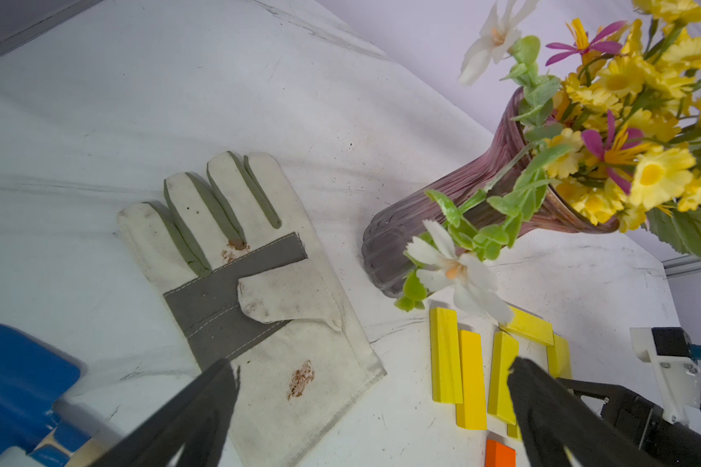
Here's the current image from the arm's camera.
left or right of the gripper, the orange block at x=506, y=454?
Answer:
right
Tell me how much farther the gripper must advance to line up with the glove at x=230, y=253. In centimetres, please. Roughly is fine.
Answer:
16cm
Please estimate how far the yellow block at x=471, y=411 lies ahead of the gripper tips along its pointing axis. In centimetres, please. Roughly is fine.
Answer:
12cm
Teleop question: on the wrist feed, do I drive up or down to aim at the yellow block at x=471, y=411?
Answer:
down
Estimate how far the glove sits to the left or right of the gripper tips. In centimetres, please. Roughly is fine.
Answer:
left by 14cm
